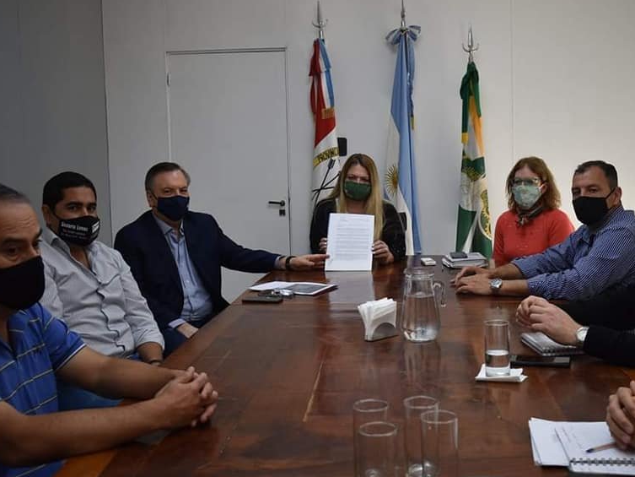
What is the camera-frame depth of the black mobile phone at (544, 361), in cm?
190.9
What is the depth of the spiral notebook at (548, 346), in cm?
204.5
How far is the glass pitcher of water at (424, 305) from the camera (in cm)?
216.0
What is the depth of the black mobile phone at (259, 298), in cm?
292.0
